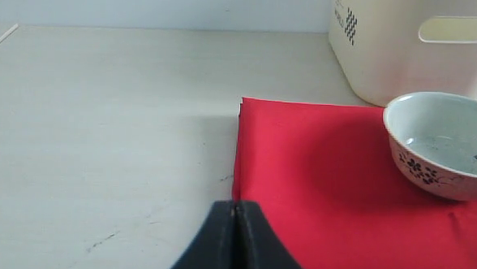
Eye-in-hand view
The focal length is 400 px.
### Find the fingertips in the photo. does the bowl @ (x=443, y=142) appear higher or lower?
higher

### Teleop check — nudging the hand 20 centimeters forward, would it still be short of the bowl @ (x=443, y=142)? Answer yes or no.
yes

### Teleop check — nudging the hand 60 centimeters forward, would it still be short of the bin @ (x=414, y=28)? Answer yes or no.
no

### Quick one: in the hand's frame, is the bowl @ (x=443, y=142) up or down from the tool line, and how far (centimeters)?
down 7.7 centimeters

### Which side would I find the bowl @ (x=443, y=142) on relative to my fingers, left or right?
right

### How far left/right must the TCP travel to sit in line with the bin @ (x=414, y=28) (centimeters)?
right 18.1 centimeters

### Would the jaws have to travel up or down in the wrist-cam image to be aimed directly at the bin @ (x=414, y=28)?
up

